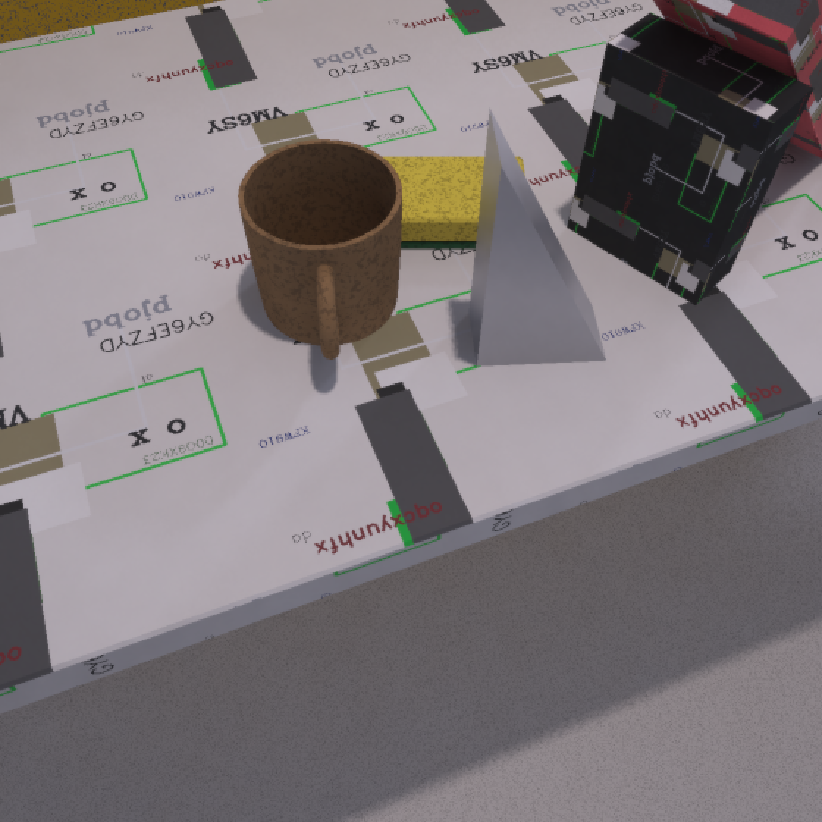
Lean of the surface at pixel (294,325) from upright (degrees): 3°
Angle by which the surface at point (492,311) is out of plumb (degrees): 0°
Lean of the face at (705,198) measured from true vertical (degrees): 0°
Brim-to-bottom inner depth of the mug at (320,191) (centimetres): 8 cm
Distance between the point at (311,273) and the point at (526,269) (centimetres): 12 cm
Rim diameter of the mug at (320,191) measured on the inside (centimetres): 8 cm
